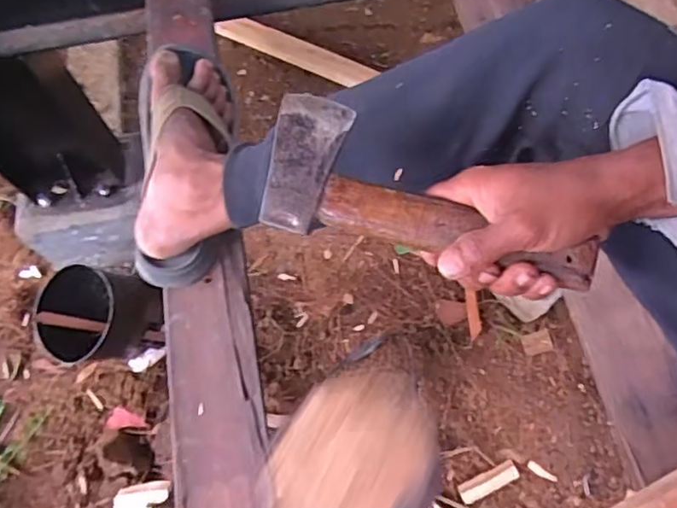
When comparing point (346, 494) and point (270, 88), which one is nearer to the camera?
point (346, 494)

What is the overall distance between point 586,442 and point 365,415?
4.216 ft

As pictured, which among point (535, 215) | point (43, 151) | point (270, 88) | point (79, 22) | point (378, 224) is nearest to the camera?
point (535, 215)

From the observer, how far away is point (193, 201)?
1.981 feet

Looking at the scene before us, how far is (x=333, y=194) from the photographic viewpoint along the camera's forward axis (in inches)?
16.24

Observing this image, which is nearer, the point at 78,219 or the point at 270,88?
the point at 78,219

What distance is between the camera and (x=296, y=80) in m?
1.755

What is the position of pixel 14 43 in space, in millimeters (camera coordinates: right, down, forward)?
(-517, -339, 944)

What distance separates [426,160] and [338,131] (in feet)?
0.415

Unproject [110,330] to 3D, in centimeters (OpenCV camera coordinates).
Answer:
(-50.9, 16.2, 141.5)

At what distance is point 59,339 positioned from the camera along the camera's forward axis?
4.555 ft

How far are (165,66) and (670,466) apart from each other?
0.662m

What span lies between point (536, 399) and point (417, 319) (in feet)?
1.041

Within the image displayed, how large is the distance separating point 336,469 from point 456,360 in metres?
1.289

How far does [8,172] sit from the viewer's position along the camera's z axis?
4.347ft

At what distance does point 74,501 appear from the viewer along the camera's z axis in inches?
56.68

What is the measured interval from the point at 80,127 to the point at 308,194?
1.113m

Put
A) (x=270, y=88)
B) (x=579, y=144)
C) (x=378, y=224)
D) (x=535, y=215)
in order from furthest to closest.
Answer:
1. (x=270, y=88)
2. (x=579, y=144)
3. (x=378, y=224)
4. (x=535, y=215)

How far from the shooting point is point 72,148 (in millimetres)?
1367

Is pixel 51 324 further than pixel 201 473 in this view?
Yes

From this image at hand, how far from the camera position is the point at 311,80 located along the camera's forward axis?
174.1cm

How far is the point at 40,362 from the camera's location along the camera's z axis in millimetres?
1554

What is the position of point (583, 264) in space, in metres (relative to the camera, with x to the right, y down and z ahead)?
(0.163, 0.005, 0.395)
